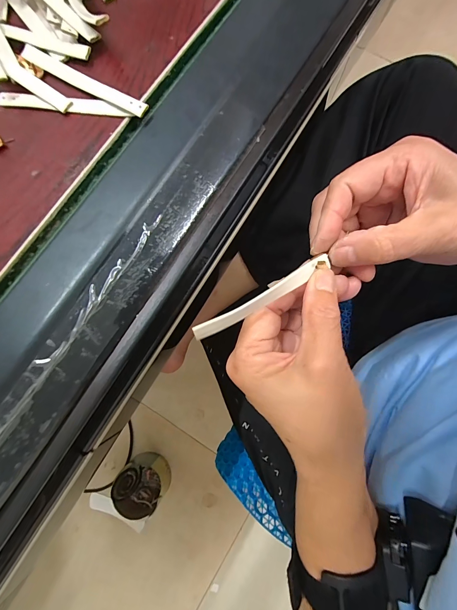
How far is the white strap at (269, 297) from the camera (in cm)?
16.6
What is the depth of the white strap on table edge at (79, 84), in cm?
18.9
